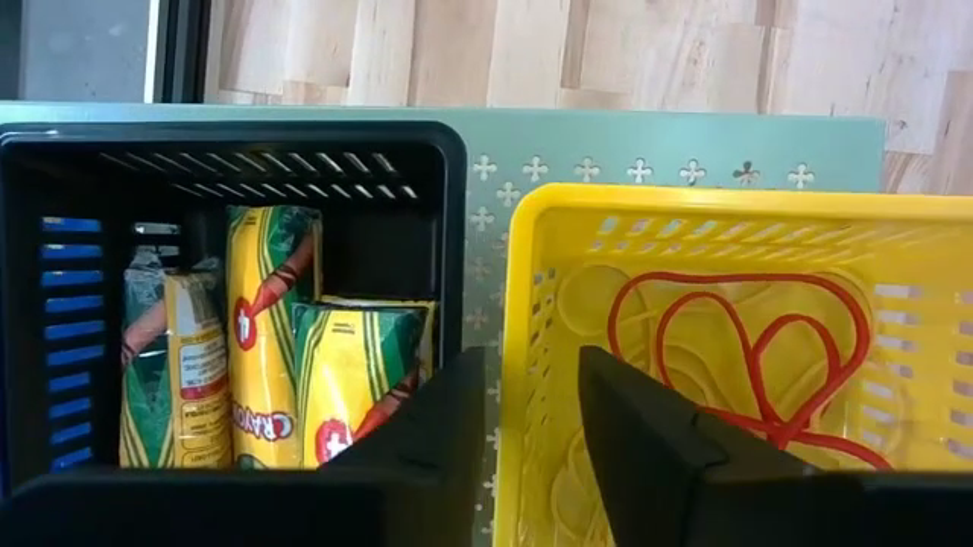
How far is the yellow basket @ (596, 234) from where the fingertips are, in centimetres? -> ~3.8cm
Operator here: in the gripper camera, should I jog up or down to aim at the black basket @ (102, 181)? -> up
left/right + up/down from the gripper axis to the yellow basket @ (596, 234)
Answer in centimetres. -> 1.7cm to the right and 2.3cm up
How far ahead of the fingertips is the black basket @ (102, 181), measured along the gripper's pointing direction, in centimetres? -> ~5.8cm
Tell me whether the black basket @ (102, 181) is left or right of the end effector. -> left
